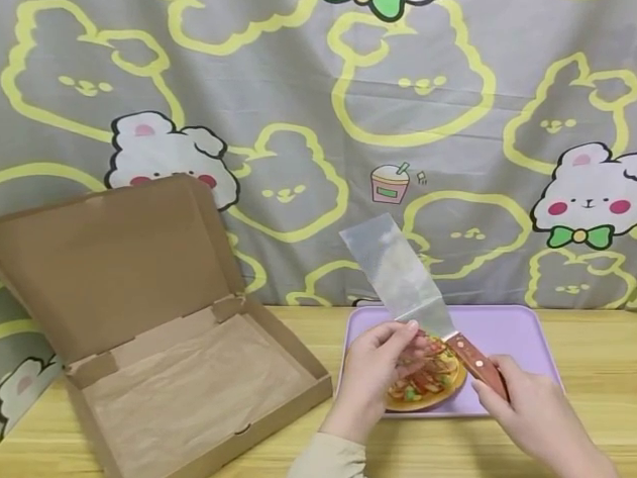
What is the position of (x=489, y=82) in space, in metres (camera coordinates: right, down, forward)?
(0.209, -0.216, 0.548)

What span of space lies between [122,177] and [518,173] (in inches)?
21.68

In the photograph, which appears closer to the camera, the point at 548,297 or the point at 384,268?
the point at 384,268

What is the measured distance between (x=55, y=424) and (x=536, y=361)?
0.62 meters

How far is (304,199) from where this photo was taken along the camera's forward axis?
70.1cm

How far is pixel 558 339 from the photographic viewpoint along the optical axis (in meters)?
0.68

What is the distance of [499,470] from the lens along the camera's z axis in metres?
0.51

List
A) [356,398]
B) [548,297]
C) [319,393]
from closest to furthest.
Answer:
[356,398] → [319,393] → [548,297]

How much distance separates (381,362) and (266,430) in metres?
0.19

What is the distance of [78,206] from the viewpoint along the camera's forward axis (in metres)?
0.68

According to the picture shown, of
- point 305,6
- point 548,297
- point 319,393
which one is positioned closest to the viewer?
point 305,6

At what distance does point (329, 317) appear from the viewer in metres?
0.76

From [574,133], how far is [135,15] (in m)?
0.56

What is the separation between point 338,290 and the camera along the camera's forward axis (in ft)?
2.55

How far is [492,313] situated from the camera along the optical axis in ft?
2.40

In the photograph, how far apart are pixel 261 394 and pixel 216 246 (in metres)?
0.26

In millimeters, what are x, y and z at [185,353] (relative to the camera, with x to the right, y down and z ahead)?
(-183, 182, 742)

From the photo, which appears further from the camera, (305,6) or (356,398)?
(305,6)

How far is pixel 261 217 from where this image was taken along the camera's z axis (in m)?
0.72

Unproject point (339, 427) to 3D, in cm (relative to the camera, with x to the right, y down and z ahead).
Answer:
(2.1, 19.9, 45.7)

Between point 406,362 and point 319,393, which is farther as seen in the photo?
point 319,393

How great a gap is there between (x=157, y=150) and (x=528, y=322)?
0.61 m

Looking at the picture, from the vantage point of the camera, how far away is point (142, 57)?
62.8cm
